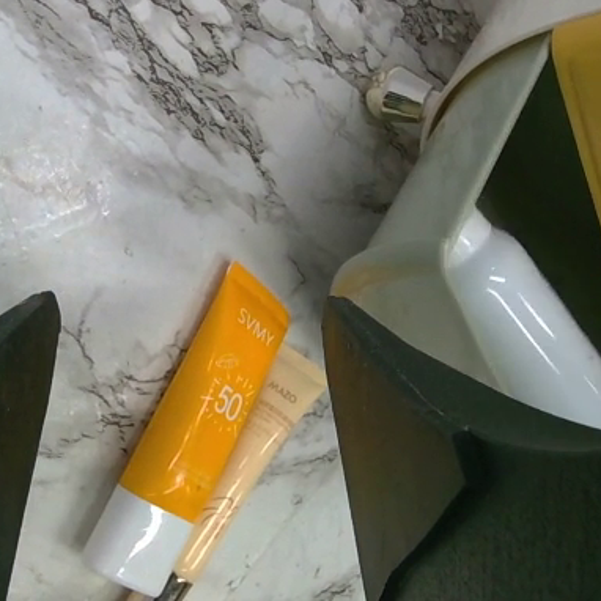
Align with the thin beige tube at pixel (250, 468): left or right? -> I'd say right.
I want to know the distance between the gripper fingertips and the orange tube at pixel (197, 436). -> About 3.5 in from the orange tube at pixel (197, 436).
